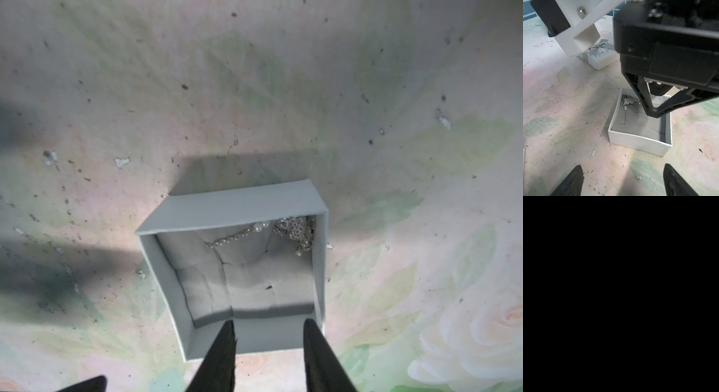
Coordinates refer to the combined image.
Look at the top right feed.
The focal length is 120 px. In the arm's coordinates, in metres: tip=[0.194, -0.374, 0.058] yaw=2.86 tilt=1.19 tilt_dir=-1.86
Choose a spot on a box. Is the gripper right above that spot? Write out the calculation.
Box: at (638, 143)
Going straight down, the gripper lands at: (622, 177)
Error right in the image ≈ 0.019 m
Error up in the image ≈ 0.029 m
Image right, in the arm's axes = (cos(yaw), sin(yaw)) = (cos(2.86), sin(2.86)) = (-0.961, 0.278)
Image up, in the arm's axes = (-sin(yaw), cos(yaw)) = (-0.278, -0.961)
Move = error right · image right + error up · image up = 0.019 · (-0.961, 0.278) + 0.029 · (-0.278, -0.961) = (-0.026, -0.023) m
New position = tip + move = (0.194, -0.374) + (-0.026, -0.023) = (0.168, -0.397) m
Distance to move = √((-0.026)² + (-0.023)²) = 0.035 m
Lined up (within 0.02 m)? 0.035 ≥ 0.02, so no
